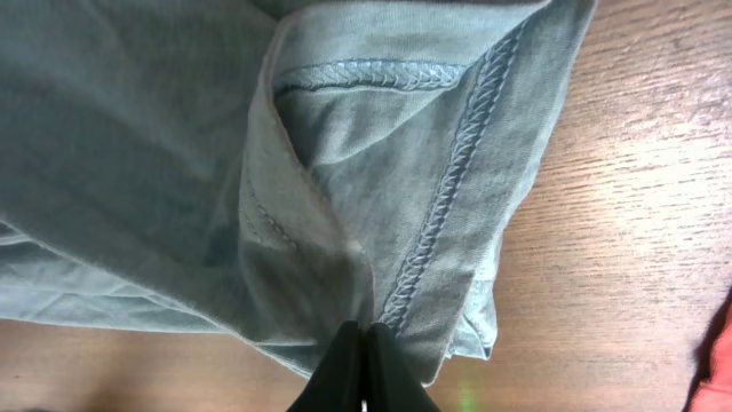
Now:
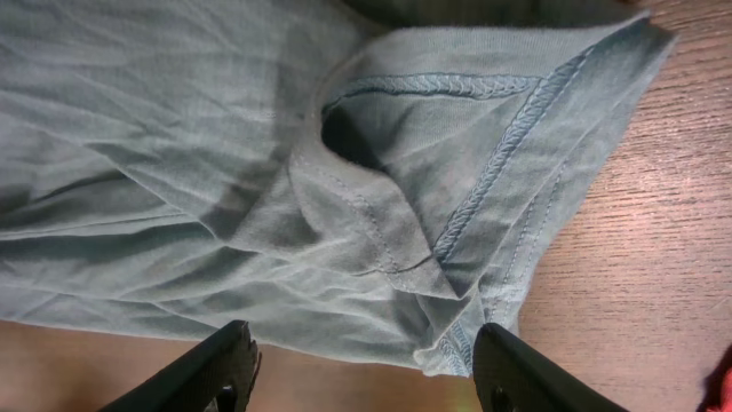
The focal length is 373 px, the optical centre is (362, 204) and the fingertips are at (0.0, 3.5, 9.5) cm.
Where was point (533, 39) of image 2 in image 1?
[453, 16]
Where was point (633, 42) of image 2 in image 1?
[558, 15]
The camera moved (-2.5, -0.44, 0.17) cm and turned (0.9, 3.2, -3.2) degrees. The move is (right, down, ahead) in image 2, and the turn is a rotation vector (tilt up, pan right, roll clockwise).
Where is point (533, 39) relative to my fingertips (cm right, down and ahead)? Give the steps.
Match in image 1: (453, 16)
Lens distortion: small
With the camera's turn undone = (453, 16) rotated by (-0.9, -3.2, 3.2) degrees = (441, 30)
Shift in x = 441 - 533 = -92 px
Pixels from centre = 441 - 362 = 79 px
Depth = (focal length * move right - pixels from centre * move ahead) / shift = (373 * (-2.5) - 79 * 0.17) / (-92) = (-932.5 - 13.43) / (-92) = -945.93 / (-92) = 10.3 cm
Right of the camera = (x - centre x) * depth / focal length = (533 - 362) * 10.3 / 373 = 4.7 cm
Down from the camera = (y - centre y) * depth / focal length = (39 - 204) * 10.3 / 373 = -4.6 cm
From the fingertips = (right, down, depth) - fingertips = (4.7, -4.6, 10.3) - (0.0, 3.5, 9.5) = (4.7, -8.1, 0.8) cm
Would the fingertips close on that exact spot? no
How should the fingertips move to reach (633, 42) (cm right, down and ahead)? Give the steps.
Match in image 1: (558, 15)
Lens distortion: small
With the camera's turn undone = (558, 15) rotated by (-0.9, -3.2, 3.2) degrees = (540, 38)
Shift in x = 540 - 633 = -93 px
Pixels from centre = 540 - 362 = 178 px
Depth = (focal length * move right - pixels from centre * move ahead) / shift = (373 * (-2.5) - 178 * 0.17) / (-93) = (-932.5 - 30.26) / (-93) = -962.76 / (-93) = 10.4 cm
Right of the camera = (x - centre x) * depth / focal length = (633 - 362) * 10.4 / 373 = 7.6 cm
Down from the camera = (y - centre y) * depth / focal length = (42 - 204) * 10.4 / 373 = -4.5 cm
From the fingertips = (right, down, depth) - fingertips = (7.6, -4.5, 10.4) - (0.0, 3.5, 9.5) = (7.6, -8.0, 0.9) cm
Would the fingertips close on that exact spot? no
